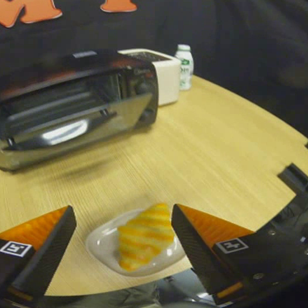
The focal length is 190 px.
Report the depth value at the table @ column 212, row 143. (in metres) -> 0.419 m
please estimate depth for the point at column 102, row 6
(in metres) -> 0.481 m
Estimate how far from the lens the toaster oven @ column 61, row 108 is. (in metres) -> 0.393 m
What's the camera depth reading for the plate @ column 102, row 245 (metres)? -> 0.242 m
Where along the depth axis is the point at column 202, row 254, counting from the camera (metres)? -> 0.087 m
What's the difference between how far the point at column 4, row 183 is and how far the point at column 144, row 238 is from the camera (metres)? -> 0.057 m
